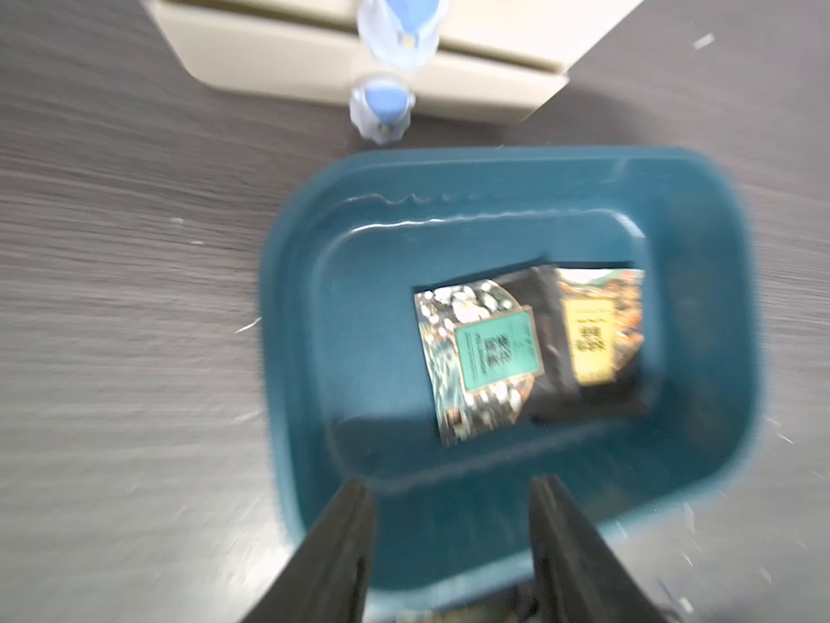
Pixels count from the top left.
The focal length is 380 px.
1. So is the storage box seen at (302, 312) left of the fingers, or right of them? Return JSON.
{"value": "left"}
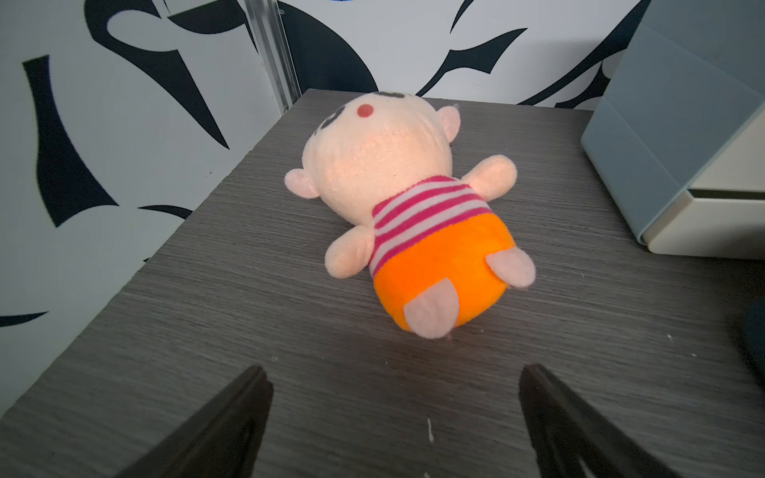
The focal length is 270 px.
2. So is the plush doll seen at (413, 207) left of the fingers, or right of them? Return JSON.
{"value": "right"}
